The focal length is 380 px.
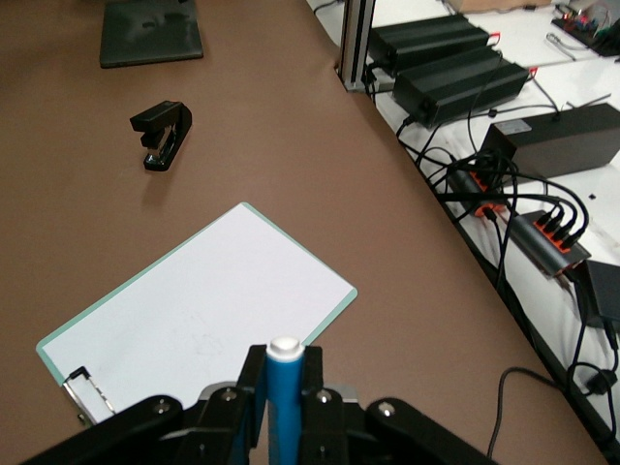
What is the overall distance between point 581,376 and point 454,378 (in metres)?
0.151

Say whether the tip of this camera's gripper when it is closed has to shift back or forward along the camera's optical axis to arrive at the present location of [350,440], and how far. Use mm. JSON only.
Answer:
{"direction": "back", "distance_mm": 57}

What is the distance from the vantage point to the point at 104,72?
0.766 m

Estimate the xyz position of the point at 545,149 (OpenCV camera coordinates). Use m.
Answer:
(0.360, -0.131, 0.573)

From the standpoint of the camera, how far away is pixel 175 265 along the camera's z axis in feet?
1.595

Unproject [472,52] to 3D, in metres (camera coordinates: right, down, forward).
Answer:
(0.331, -0.375, 0.768)

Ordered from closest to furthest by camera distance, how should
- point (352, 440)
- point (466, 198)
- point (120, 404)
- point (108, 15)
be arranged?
point (352, 440)
point (120, 404)
point (466, 198)
point (108, 15)

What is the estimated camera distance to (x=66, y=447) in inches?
3.75

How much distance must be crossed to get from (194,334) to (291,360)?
0.318 meters

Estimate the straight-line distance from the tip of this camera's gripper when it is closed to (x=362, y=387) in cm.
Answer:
27.0

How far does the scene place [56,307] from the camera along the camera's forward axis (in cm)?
44.6

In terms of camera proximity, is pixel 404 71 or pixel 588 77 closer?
pixel 404 71

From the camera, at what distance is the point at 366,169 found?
614mm

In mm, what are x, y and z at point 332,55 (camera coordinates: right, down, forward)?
(46, -402, 839)

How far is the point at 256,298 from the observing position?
461 millimetres

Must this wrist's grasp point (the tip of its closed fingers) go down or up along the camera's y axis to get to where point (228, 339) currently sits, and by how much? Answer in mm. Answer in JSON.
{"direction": "down", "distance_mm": 61}

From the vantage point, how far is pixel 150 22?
0.881 m

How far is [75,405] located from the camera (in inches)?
14.96

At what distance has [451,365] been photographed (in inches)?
16.60

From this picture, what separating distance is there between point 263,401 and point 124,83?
784mm

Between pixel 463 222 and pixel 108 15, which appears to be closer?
pixel 463 222

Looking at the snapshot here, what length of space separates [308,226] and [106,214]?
292 mm

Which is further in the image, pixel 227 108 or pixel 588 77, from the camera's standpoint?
pixel 588 77

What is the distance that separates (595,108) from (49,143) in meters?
0.912

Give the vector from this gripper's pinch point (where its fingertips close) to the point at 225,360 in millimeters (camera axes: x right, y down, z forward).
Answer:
(-85, 80, 250)

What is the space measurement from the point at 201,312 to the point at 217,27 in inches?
29.86

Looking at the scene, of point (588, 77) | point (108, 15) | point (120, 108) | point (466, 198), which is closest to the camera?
point (466, 198)
